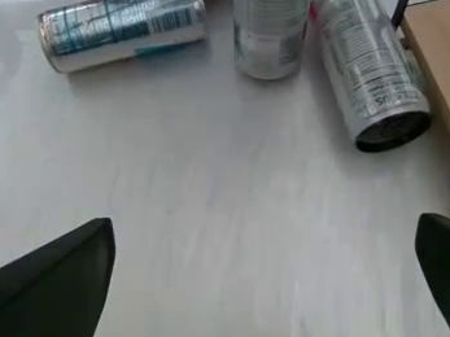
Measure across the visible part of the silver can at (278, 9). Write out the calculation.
Physical size ≈ 5.3 cm
Endpoints: (234, 9), (307, 9)
Size in pixels = 307 - 234 = 73 px
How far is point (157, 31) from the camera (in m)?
0.344
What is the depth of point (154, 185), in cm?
33.2
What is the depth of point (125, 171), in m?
0.339
